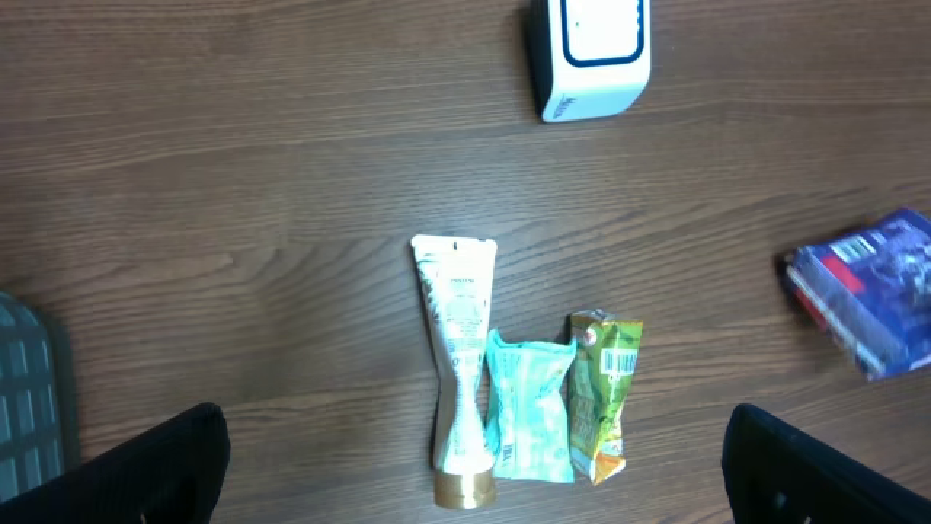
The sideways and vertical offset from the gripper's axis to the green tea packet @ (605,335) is 0.109 m to the right and 0.144 m down.
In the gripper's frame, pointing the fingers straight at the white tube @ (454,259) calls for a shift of 0.011 m to the left and 0.097 m down.
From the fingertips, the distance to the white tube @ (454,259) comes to 0.297 m.
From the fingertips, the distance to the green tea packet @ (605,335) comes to 0.301 m.
